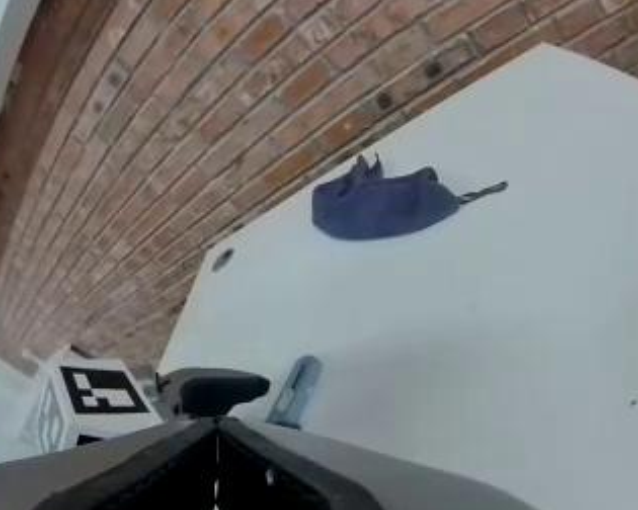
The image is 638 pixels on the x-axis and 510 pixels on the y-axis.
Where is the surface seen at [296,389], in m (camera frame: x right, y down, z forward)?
(-0.016, 0.126, 0.275)

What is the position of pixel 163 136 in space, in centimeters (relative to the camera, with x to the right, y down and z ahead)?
(-33.2, -27.5, 59.9)

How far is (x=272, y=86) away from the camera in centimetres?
55.1

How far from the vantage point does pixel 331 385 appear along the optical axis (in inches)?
10.92

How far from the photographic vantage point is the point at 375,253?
36.6 cm

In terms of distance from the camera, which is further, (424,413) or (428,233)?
(428,233)

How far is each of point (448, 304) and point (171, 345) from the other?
18.48 inches

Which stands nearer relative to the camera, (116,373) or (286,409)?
(116,373)

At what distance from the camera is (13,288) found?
983 millimetres

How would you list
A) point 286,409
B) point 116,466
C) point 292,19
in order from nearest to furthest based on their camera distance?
point 116,466 < point 286,409 < point 292,19

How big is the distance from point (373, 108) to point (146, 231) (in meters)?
0.658

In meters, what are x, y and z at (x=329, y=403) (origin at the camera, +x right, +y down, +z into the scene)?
(0.014, 0.133, 0.265)

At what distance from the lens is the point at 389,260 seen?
13.60 inches

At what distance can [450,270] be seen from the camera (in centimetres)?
29.1

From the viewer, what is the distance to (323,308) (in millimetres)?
355

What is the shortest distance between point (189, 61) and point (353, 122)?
0.341 meters

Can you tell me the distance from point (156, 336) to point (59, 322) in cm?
61.0

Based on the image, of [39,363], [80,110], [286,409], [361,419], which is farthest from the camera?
[39,363]

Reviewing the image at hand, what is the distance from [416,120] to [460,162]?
17.9cm

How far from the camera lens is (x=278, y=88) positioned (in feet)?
1.819

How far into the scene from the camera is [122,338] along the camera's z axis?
1169mm

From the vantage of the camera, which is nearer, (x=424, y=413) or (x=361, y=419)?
(x=424, y=413)
